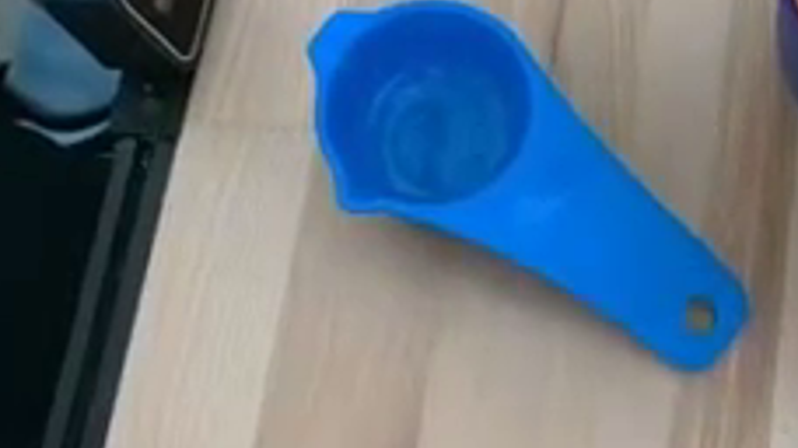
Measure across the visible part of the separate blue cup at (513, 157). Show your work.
Actual size ≈ 12.0 cm
Opposite edges: (314, 62), (712, 252)
Apparent size = √((712 - 314)² + (252 - 62)²) = 441 px
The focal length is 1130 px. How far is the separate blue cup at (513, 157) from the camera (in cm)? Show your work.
Distance = focal length · actual size / apparent size = 1130 · 12.0 / 441 = 30.7 cm
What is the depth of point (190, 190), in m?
0.348
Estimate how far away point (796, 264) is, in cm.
31.0
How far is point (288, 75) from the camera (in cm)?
35.3
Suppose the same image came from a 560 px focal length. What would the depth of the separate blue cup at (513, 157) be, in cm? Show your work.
Distance = focal length · actual size / apparent size = 560 · 12.0 / 441 = 15.2 cm
